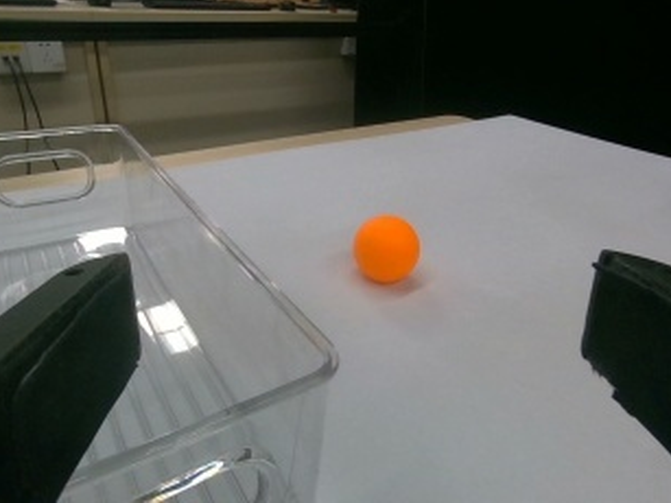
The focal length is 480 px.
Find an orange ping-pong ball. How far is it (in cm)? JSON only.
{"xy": [387, 237], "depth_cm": 27.4}
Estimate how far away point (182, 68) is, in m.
1.483
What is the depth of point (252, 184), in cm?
41.8
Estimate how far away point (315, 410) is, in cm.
12.5
